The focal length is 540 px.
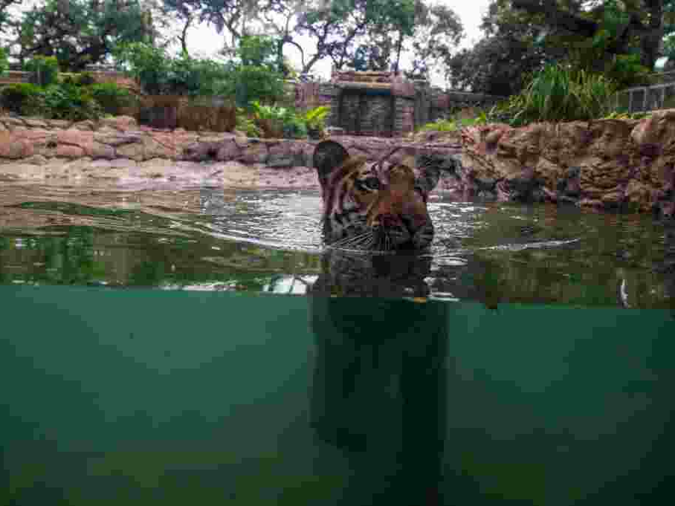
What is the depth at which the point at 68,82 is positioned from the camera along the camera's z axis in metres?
16.5

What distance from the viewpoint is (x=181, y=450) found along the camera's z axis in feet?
7.87

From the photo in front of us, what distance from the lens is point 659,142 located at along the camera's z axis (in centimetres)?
752

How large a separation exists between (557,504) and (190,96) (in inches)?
736

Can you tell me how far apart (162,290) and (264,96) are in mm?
18176

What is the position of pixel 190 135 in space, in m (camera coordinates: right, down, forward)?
(-3.72, -2.98, 13.86)

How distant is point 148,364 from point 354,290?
0.96 meters

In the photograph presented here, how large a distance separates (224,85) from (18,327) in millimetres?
17651

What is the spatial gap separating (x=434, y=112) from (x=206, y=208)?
25295 mm

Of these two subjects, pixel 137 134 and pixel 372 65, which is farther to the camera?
pixel 372 65

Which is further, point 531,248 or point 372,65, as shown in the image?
point 372,65

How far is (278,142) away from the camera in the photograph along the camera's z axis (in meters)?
13.7

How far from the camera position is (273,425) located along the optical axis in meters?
2.35

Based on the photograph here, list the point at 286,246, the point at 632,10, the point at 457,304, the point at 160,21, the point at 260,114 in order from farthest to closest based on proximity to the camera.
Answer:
the point at 160,21, the point at 632,10, the point at 260,114, the point at 286,246, the point at 457,304

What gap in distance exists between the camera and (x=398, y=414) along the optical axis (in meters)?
2.30

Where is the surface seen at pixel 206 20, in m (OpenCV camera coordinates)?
(-8.38, -14.88, 34.91)

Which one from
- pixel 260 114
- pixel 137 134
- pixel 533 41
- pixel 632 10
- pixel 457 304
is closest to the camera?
pixel 457 304

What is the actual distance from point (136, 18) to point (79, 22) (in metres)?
3.14

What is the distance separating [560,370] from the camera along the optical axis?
234 cm

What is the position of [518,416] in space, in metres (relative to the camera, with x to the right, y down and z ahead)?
(0.79, 0.72, 2.34)

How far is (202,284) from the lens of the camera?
2.46 meters

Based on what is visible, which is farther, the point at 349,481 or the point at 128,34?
the point at 128,34

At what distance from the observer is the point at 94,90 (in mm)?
16317
